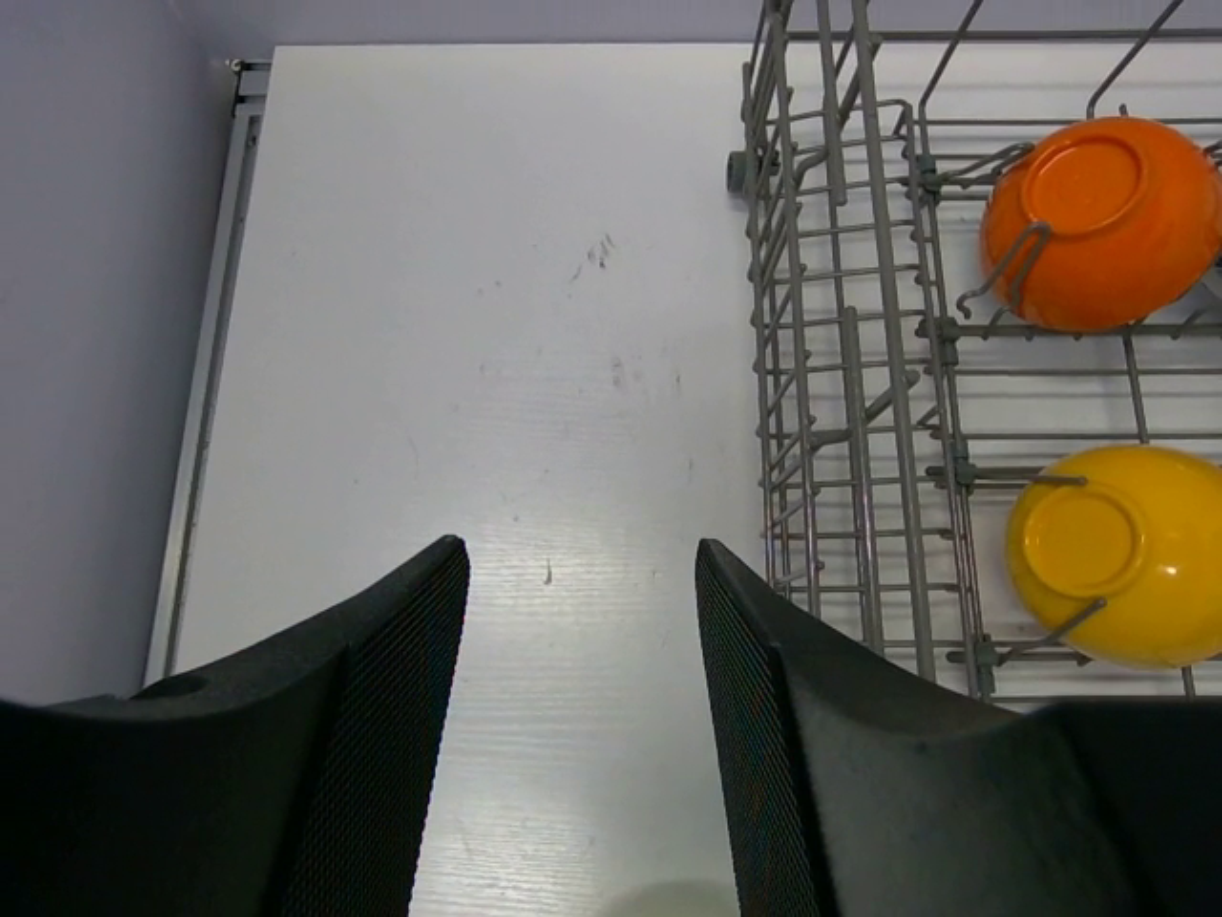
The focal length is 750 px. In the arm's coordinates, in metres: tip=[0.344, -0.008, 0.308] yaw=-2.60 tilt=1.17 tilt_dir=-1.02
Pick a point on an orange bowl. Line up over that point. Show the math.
Orange bowl: at (1127, 191)
Spot straight below the gripper: (605, 638)
Error right in the image ≈ 0.253 m
Error up in the image ≈ 0.206 m
Image right, in the arm's axes = (cos(yaw), sin(yaw)) = (cos(-2.60), sin(-2.60)) = (-0.857, -0.516)
Image up, in the arm's axes = (-sin(yaw), cos(yaw)) = (0.516, -0.857)
Move = error right × image right + error up × image up = 0.253 × (-0.857, -0.516) + 0.206 × (0.516, -0.857) = (-0.111, -0.307) m
Goal = tip + move = (0.344, -0.008) + (-0.111, -0.307) = (0.233, -0.315) m
Length of the move = √((-0.111)² + (-0.307)²) = 0.326 m
Lined up before moving (within 0.02 m)? 0.326 ≥ 0.02, so no
